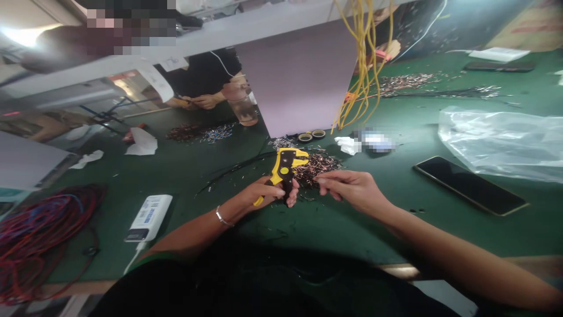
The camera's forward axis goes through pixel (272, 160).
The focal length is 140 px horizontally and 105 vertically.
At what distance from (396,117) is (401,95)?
156 millimetres

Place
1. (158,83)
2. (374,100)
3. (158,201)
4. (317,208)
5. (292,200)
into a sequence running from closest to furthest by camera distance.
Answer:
(158,83)
(292,200)
(317,208)
(158,201)
(374,100)

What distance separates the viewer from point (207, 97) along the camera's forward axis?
2.175 ft

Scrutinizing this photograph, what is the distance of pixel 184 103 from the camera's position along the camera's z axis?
0.653m

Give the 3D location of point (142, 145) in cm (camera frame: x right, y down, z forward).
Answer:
(-56.9, -8.7, 60.8)

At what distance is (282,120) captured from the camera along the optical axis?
0.428 meters

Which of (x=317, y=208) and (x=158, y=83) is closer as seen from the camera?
(x=158, y=83)

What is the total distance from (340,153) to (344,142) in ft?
0.155

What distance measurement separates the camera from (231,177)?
1.436 ft

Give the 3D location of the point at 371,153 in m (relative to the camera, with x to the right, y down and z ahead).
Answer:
(0.287, -0.027, 0.406)

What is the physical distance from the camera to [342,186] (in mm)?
232

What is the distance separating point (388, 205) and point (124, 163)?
90.2cm

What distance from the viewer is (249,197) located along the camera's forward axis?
0.276 m

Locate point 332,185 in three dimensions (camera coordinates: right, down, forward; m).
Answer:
(0.103, 0.058, 0.241)

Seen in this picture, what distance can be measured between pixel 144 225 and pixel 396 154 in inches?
28.83

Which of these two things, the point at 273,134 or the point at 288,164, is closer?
the point at 288,164

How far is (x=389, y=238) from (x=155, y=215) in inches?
22.12

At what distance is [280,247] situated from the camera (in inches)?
11.76

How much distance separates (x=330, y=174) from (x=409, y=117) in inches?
18.37

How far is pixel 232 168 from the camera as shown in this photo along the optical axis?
464mm

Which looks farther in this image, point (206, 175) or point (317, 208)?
point (206, 175)

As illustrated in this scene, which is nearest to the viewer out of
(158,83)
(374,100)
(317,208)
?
(158,83)

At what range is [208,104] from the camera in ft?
2.206
